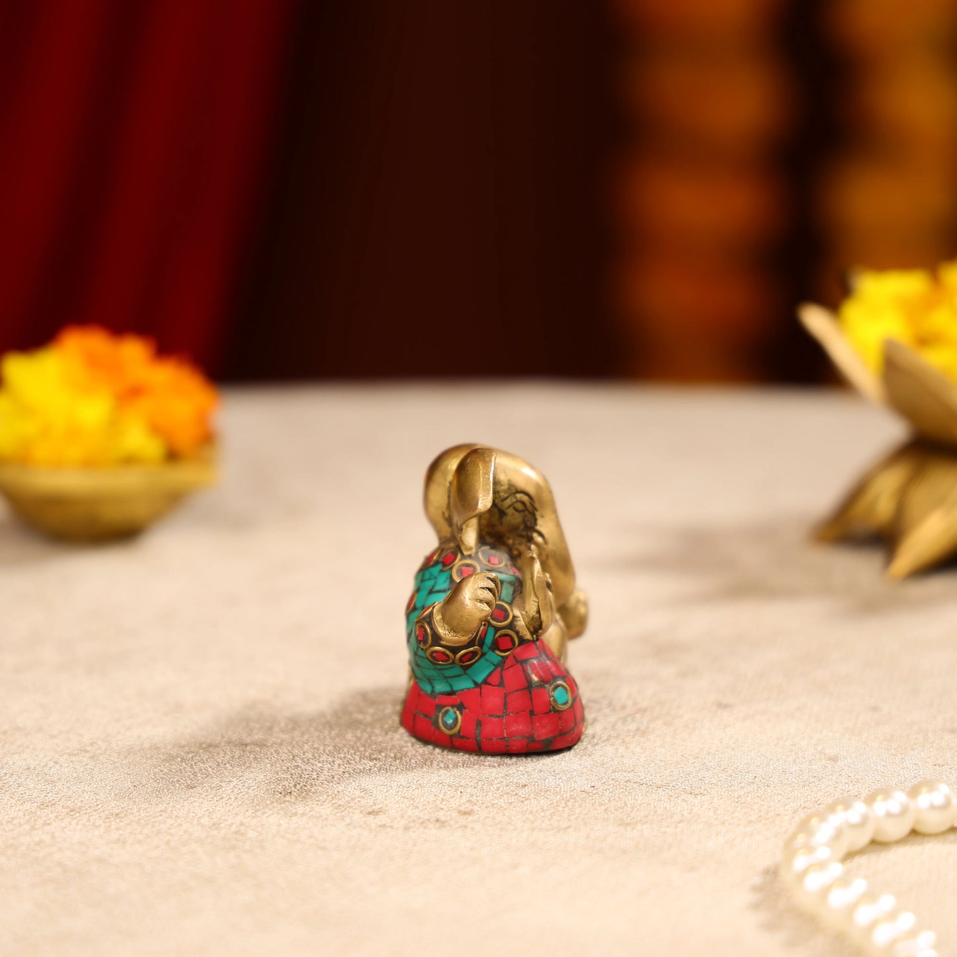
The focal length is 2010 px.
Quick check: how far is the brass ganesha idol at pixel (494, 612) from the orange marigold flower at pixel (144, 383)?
Around 23.6 centimeters, point to point.
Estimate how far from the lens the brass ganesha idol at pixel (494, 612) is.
Close to 44.7 centimeters.
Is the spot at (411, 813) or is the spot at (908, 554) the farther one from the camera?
The spot at (908, 554) is more distant.
